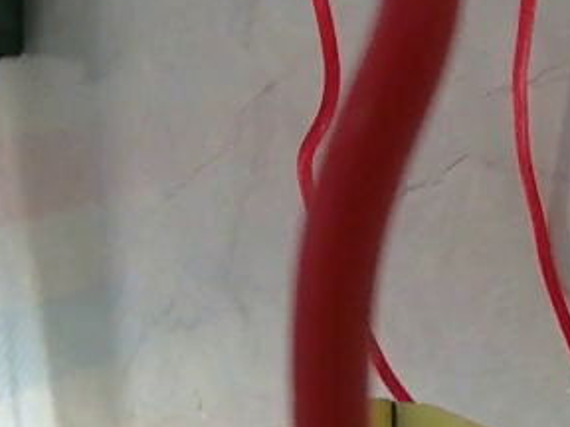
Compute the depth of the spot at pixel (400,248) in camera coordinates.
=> 20.4 centimeters
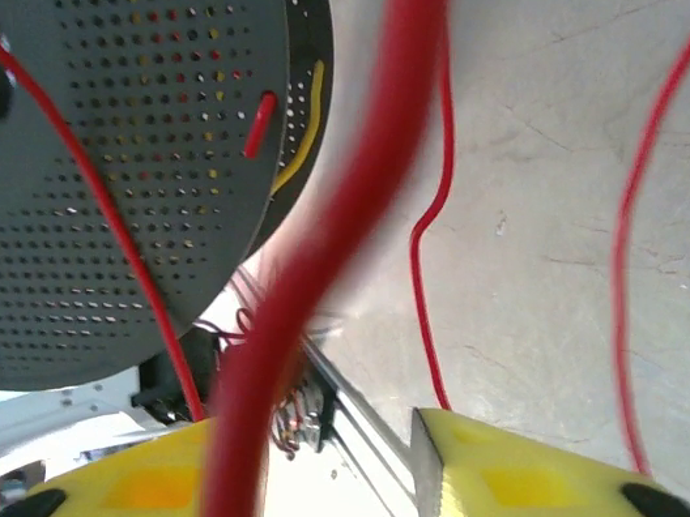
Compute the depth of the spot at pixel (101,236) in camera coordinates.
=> 13.5 centimeters
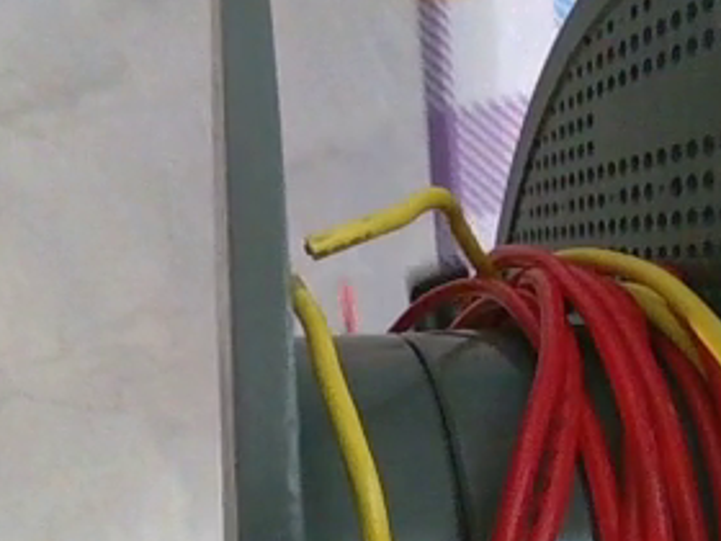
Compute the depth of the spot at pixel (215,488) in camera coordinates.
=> 52.4 centimeters
